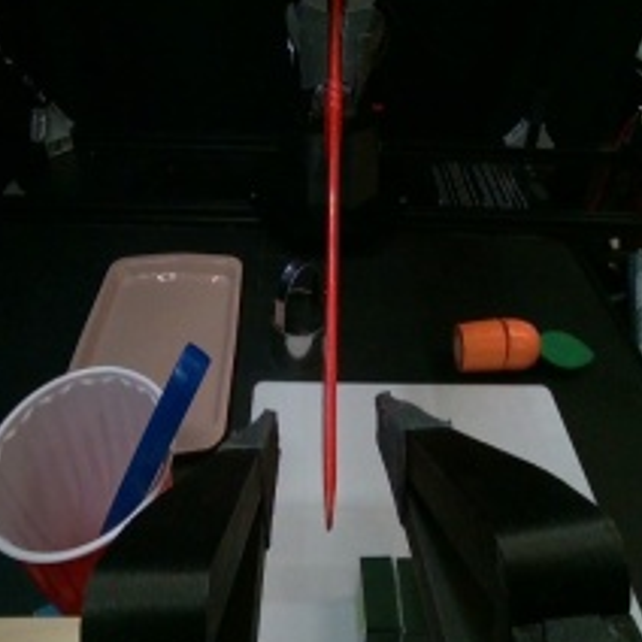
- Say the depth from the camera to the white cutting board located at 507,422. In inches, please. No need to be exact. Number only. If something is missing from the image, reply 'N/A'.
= 18
